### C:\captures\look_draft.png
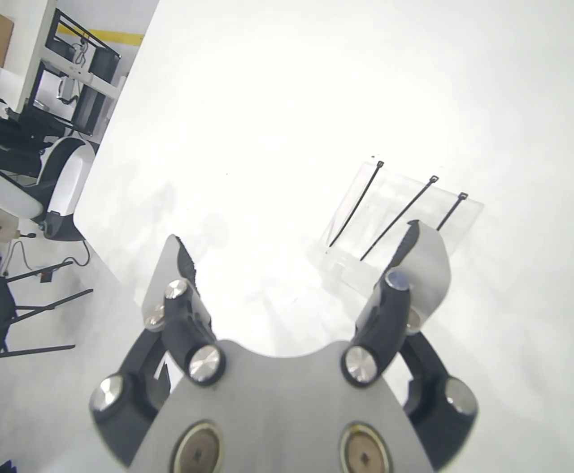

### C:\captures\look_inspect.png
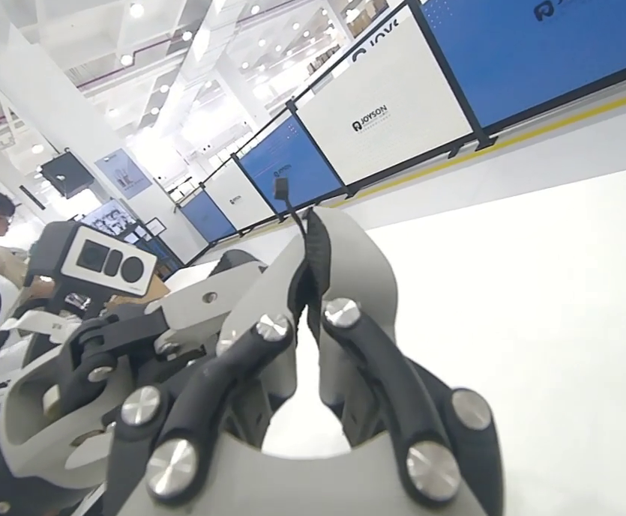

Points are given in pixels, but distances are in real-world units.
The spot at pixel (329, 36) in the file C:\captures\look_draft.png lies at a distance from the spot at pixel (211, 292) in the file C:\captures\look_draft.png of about 38 cm.
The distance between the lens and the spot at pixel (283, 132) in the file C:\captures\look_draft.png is 27 cm.
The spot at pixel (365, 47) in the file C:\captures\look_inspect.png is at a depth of 221 cm.
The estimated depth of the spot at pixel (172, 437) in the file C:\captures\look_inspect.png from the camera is 7 cm.
